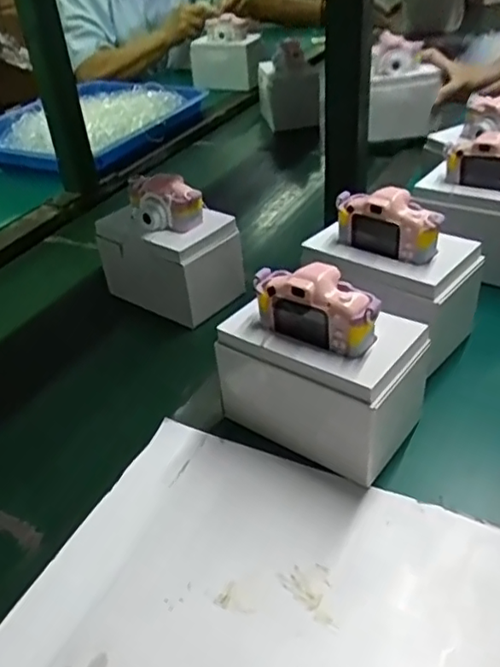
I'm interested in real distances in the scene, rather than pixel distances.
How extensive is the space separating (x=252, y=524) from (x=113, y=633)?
119 millimetres

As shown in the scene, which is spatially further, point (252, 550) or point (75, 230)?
point (75, 230)

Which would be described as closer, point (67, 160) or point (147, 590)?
point (147, 590)

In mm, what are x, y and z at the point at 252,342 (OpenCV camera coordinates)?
(2, 7, 465)

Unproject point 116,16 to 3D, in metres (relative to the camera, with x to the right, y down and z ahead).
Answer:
(-0.322, -0.761, 1.507)

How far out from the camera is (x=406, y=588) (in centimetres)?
39.4

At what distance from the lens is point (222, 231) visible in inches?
26.00

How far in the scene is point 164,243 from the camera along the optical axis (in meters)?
0.635

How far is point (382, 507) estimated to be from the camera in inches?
17.48

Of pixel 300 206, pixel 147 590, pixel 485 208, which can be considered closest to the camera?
pixel 147 590

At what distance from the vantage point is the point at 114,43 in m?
1.518

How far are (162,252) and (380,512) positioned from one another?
343mm

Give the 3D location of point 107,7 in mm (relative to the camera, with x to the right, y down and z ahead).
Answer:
(-342, -777, 1496)

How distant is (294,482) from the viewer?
47.1 centimetres

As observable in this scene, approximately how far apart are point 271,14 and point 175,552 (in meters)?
1.866

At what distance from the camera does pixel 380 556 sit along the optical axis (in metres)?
0.413

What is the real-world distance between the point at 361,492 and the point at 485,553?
94mm

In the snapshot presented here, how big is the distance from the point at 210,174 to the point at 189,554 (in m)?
0.937

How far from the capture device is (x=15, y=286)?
34.60 inches

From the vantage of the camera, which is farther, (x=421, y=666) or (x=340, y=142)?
(x=340, y=142)

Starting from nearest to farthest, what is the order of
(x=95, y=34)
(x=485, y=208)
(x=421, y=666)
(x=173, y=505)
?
(x=421, y=666) → (x=173, y=505) → (x=485, y=208) → (x=95, y=34)

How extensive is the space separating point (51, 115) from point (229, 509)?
2.287 feet

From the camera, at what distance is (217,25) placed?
1.354m
